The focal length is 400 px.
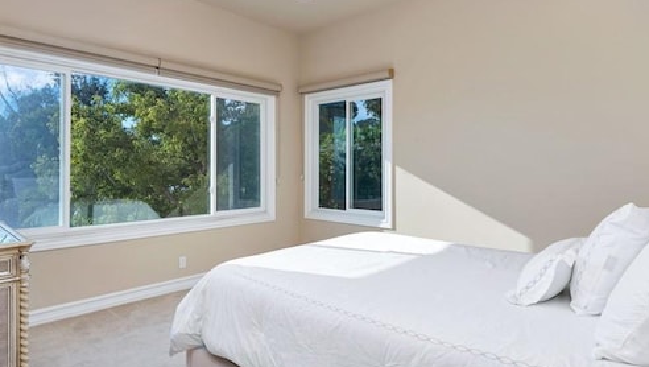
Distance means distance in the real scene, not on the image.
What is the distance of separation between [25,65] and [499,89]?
370 centimetres

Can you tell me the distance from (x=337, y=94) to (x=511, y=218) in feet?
7.33

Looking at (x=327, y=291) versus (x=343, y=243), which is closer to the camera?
(x=327, y=291)

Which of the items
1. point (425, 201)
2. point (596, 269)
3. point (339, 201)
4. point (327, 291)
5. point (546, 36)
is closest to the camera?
point (596, 269)

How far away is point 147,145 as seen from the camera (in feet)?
12.0

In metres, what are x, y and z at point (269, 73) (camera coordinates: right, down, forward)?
(-0.64, -1.27, 4.57)

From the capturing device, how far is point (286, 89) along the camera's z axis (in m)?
4.76

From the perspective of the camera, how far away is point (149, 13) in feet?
11.6

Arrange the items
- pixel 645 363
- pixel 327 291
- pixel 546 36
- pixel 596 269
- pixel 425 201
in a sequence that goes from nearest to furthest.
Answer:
pixel 645 363 < pixel 596 269 < pixel 327 291 < pixel 546 36 < pixel 425 201

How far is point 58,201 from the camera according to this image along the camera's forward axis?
3126 mm

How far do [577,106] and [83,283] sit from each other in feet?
13.2

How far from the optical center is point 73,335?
9.10 ft

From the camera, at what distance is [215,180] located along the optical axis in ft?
13.9

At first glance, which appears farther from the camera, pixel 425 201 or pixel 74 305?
pixel 425 201

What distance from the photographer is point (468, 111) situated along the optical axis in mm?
3518

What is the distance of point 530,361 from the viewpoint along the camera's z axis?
3.43ft

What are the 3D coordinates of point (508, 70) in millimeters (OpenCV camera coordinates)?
(1504, -926, 3280)

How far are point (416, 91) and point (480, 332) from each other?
9.80 feet

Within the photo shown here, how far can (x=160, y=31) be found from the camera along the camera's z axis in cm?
362

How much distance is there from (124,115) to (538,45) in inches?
138

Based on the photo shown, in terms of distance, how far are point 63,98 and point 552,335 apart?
3.52 metres

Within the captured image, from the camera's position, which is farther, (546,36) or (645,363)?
(546,36)

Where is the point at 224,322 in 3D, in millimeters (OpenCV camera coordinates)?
(-432, 600, 1744)
